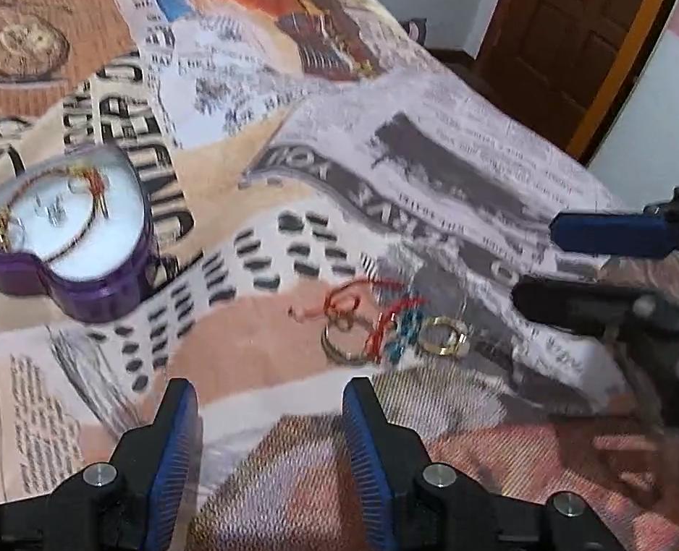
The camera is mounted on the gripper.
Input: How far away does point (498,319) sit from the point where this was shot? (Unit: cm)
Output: Estimated at 18.3 centimeters.
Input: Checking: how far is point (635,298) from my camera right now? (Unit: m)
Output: About 0.108 meters from the camera.
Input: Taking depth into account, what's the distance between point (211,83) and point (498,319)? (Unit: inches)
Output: Straight line: 10.9 inches.
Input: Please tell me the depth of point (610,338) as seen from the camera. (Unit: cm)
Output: Roughly 11.8 centimeters from the viewpoint.
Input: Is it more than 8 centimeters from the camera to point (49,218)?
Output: yes
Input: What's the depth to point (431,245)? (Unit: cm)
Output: 21.3 centimeters.
